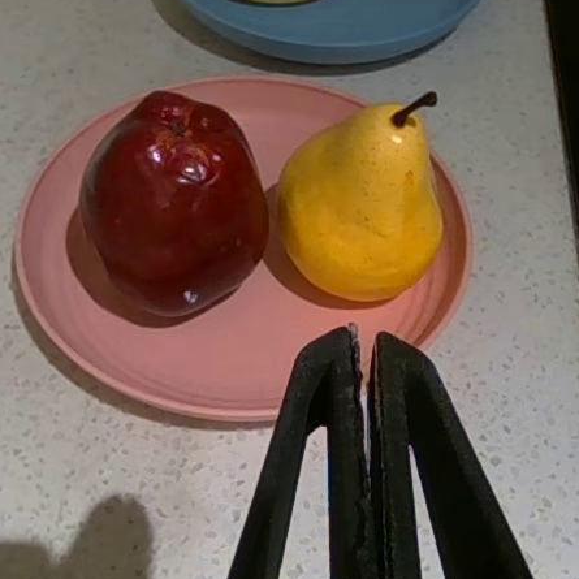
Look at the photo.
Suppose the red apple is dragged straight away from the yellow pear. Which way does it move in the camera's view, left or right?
Left.
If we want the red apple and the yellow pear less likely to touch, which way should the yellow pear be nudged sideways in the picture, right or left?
Right.
